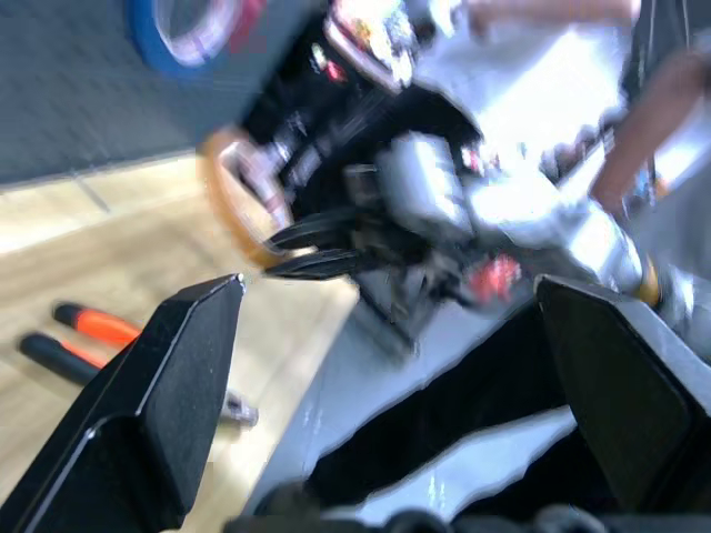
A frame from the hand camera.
Let me know the depth of the spot at pixel (501, 490).
68.4 cm

Let me know the depth of the spot at pixel (208, 273).
43.3 cm

Let me know the depth of the spot at pixel (61, 352).
27.2 cm

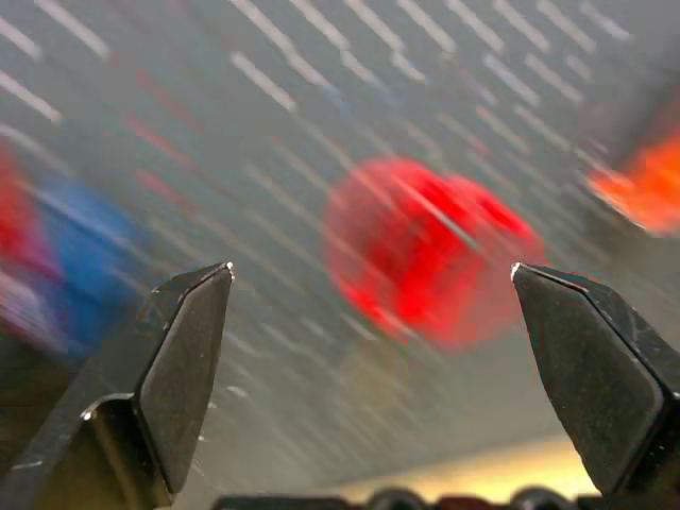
Let me know the depth of the spot at pixel (169, 392).
6.9 cm

Let me know the depth of the spot at pixel (554, 390).
9.0 cm

Let me know the depth of the spot at pixel (169, 426).
6.9 cm

